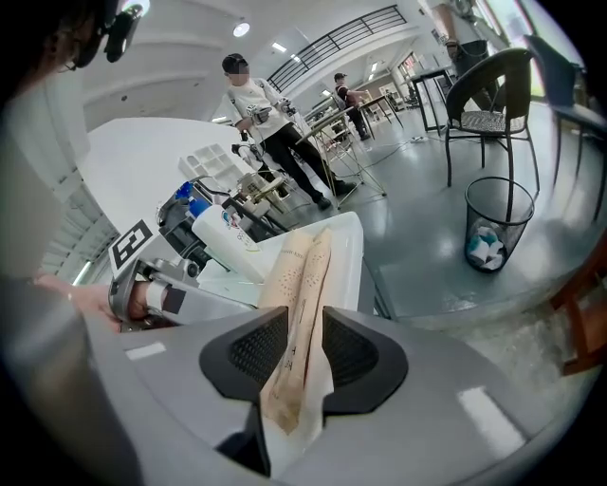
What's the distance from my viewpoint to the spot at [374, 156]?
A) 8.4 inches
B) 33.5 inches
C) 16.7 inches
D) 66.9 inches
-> D)
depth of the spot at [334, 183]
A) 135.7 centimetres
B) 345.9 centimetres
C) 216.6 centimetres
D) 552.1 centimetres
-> A)
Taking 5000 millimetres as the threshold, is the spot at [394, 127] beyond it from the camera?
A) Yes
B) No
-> B)
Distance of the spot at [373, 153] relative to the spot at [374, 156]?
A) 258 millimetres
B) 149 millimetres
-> B)
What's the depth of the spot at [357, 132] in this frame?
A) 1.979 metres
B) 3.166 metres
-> B)
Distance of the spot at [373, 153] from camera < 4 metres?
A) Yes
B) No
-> A)
